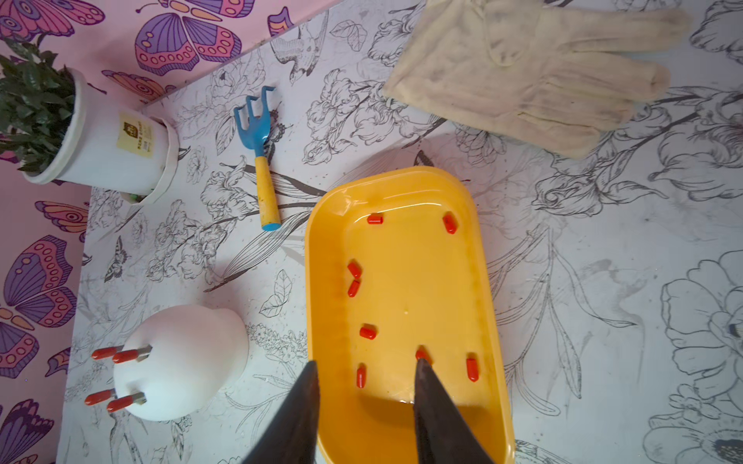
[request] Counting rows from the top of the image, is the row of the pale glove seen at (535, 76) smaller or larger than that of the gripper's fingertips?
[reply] smaller
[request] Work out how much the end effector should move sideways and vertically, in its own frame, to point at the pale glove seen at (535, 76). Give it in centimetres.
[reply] right: 16.9, up: 9.7
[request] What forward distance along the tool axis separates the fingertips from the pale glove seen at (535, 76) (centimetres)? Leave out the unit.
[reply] 23.5
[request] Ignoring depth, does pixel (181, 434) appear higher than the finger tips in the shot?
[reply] no
